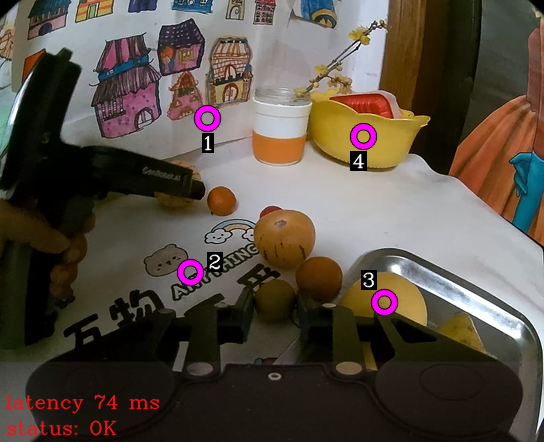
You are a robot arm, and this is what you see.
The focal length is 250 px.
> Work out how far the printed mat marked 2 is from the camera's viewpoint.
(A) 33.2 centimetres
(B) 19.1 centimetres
(B) 19.1 centimetres
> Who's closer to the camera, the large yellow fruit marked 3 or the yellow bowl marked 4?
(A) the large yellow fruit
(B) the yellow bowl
(A) the large yellow fruit
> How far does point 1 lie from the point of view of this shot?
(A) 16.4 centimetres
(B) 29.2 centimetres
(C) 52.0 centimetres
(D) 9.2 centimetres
(B) 29.2 centimetres
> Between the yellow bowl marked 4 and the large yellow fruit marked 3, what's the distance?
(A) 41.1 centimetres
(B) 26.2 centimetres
(B) 26.2 centimetres
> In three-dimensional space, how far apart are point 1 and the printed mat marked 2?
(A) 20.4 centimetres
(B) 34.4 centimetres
(A) 20.4 centimetres
